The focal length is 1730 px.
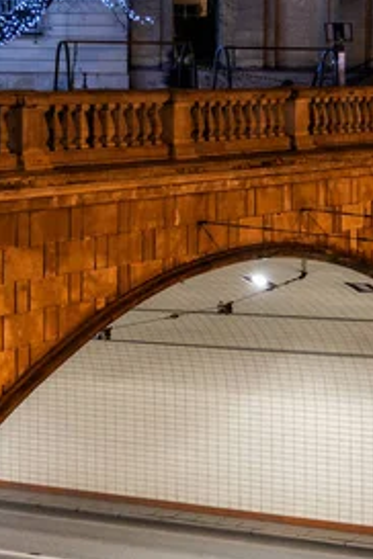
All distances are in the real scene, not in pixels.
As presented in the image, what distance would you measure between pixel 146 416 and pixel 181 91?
32.4ft

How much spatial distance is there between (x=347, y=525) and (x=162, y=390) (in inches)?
137

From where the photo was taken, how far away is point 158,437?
2677 centimetres

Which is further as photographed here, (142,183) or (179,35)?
(179,35)

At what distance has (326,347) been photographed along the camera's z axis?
995 inches

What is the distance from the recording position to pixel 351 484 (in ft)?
83.5

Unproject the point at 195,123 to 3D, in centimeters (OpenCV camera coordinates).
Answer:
(10, -165, 1828)

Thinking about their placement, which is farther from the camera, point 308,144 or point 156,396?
point 156,396

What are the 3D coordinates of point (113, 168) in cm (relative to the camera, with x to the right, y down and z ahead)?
(-70, -106, 1658)

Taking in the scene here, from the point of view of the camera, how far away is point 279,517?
85.3ft

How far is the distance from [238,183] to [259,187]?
1.55ft

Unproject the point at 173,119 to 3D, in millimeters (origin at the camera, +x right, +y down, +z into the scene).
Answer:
(-136, -1625, 17532)

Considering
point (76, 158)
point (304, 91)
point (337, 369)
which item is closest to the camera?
point (76, 158)

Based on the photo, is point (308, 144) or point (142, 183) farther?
point (308, 144)

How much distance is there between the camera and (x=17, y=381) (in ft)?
51.0

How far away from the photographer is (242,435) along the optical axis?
2616 centimetres

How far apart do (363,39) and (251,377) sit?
23.9 metres

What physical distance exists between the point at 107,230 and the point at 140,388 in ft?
33.9

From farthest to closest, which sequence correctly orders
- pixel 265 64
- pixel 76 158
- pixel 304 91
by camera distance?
pixel 265 64 > pixel 304 91 > pixel 76 158

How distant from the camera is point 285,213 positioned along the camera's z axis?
774 inches

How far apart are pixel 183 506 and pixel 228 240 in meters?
8.95

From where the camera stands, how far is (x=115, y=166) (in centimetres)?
1669

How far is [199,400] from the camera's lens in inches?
1037
